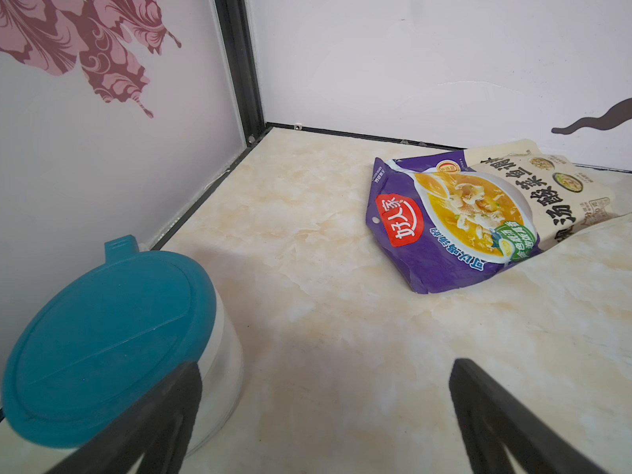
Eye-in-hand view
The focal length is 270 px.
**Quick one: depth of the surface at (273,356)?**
approximately 0.194 m

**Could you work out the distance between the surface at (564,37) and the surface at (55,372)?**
approximately 0.519 m

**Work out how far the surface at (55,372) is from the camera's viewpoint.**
approximately 0.113 m

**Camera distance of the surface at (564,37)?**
approximately 0.297 m

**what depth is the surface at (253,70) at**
approximately 0.416 m

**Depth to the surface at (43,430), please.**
approximately 0.103 m

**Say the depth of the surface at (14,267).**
approximately 0.223 m

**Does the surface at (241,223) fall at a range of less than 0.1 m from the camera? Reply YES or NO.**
NO

